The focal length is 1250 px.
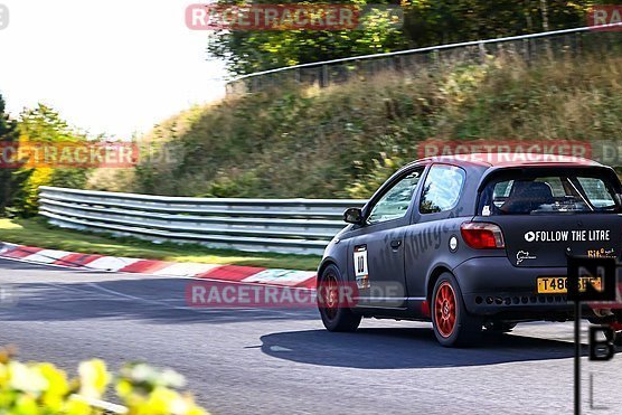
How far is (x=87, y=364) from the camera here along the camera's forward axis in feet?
9.83

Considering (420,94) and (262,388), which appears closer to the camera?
(262,388)

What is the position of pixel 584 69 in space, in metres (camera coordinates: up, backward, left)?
(2.84, -25.76, -5.65)

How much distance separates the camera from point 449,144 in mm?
26671

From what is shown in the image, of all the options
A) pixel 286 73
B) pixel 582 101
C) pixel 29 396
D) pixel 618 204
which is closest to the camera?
pixel 29 396

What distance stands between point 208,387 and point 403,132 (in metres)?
19.9

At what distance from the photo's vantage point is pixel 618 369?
26.9ft

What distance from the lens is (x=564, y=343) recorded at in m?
11.3

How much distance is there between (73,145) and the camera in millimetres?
36984

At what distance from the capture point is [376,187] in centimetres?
2623

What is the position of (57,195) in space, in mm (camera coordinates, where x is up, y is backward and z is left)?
(346, -35044, 7137)

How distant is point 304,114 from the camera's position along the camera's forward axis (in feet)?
108

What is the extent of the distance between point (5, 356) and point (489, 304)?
25.8 ft

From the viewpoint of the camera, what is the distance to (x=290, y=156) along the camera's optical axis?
31.4m

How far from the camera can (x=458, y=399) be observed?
835 centimetres

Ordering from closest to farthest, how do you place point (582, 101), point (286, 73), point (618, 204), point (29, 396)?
1. point (29, 396)
2. point (618, 204)
3. point (582, 101)
4. point (286, 73)

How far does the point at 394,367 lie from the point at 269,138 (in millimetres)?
23729

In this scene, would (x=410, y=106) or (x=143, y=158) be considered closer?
(x=410, y=106)

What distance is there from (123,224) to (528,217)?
2028 cm

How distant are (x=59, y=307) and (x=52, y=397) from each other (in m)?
12.7

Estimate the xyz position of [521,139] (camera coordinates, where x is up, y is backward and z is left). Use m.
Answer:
(1.38, -25.33, -4.28)

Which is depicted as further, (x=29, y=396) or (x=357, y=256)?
(x=357, y=256)

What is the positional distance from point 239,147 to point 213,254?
1010 cm
